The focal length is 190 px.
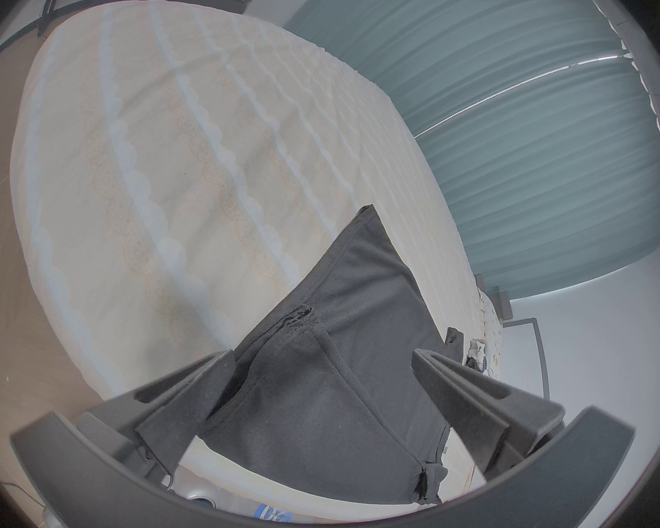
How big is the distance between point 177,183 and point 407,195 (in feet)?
1.607

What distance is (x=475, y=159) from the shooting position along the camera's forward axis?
1102 mm

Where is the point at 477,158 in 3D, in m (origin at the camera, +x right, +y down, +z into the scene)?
(1.074, -0.754, 1.095)

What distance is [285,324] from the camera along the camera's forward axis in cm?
15.0

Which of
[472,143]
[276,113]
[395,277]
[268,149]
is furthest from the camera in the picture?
[472,143]

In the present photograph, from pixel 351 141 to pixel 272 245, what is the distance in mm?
283

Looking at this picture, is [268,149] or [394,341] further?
[394,341]

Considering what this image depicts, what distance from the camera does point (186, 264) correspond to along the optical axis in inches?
4.24

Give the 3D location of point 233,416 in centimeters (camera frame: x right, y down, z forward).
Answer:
(-6.4, 10.4, 10.2)

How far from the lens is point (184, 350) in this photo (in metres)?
0.095

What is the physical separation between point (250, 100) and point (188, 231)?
0.181 metres

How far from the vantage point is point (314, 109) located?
0.268 metres

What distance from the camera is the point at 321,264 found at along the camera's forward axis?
0.196 meters

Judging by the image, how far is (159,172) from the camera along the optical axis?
0.330 feet

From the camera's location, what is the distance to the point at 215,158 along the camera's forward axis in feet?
0.443

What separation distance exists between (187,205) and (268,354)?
124 mm

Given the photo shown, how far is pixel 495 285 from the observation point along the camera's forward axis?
152.9 cm

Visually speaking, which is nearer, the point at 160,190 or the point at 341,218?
the point at 160,190

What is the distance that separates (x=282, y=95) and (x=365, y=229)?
0.233 m

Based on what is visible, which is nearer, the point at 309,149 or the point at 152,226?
the point at 152,226

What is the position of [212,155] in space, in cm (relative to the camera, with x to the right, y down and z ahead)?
(-9.8, -9.2, 13.4)

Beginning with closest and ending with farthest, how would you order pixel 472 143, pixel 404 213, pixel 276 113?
1. pixel 276 113
2. pixel 404 213
3. pixel 472 143

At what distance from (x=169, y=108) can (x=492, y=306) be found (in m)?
1.782
